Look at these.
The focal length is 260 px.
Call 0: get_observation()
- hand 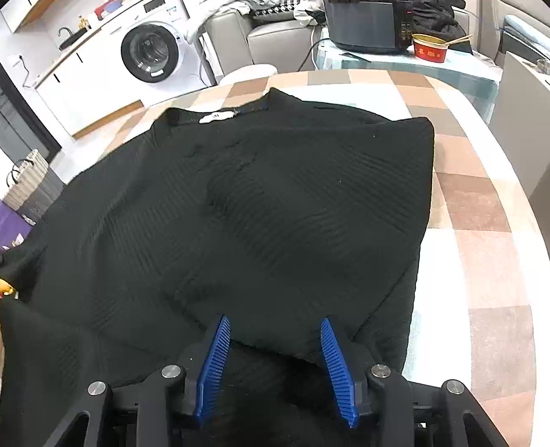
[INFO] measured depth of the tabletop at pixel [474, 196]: 18 cm
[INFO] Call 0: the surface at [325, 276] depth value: 15 cm
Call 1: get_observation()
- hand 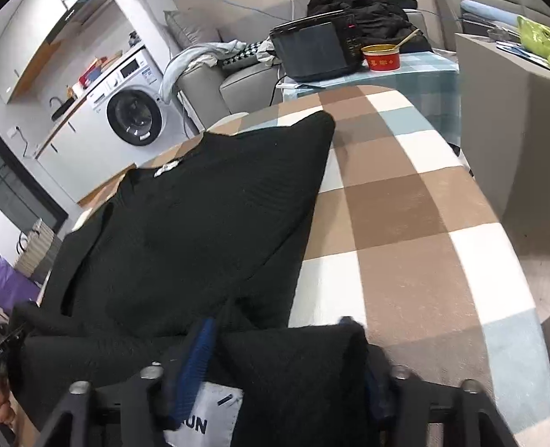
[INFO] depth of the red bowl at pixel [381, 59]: 59 cm
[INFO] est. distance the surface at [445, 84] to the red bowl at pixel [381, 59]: 21 cm
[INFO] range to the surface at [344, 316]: 13 cm
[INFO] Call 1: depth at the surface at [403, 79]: 59 cm
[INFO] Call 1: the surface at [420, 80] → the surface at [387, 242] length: 70 cm
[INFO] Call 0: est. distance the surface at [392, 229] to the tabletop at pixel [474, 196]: 11 cm
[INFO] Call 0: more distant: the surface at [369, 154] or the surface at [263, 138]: the surface at [263, 138]
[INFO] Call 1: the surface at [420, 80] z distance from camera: 58 cm
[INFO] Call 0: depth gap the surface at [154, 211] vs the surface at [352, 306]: 10 cm
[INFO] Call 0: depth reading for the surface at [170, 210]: 23 cm
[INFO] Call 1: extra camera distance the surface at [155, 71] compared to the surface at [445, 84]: 78 cm
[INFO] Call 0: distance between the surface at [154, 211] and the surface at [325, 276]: 18 cm
